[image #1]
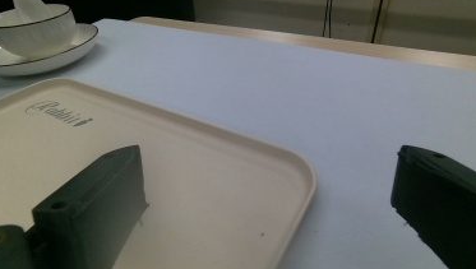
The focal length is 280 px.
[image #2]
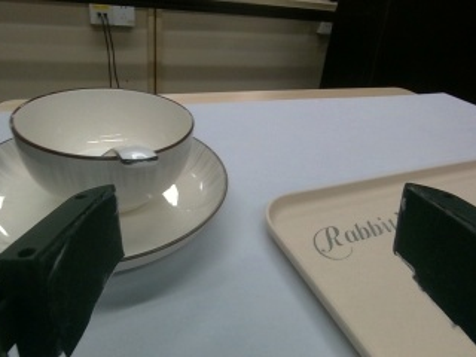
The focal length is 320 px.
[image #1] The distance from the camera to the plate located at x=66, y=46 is 0.438 metres.
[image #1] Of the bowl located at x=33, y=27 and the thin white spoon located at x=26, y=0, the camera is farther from the thin white spoon.
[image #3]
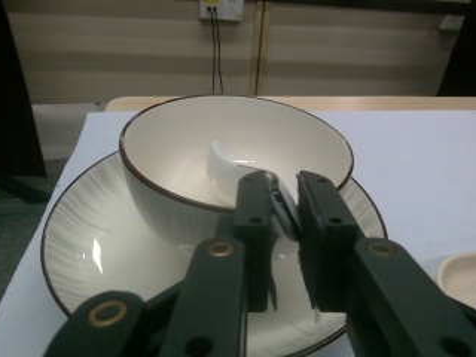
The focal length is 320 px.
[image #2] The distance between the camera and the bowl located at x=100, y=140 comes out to 0.255 metres.
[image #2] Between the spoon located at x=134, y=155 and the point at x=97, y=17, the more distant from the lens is the point at x=97, y=17.
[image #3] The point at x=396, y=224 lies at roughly 0.226 metres from the camera.
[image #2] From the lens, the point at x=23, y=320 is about 0.059 metres away.
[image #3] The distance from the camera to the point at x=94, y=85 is 1.299 metres.
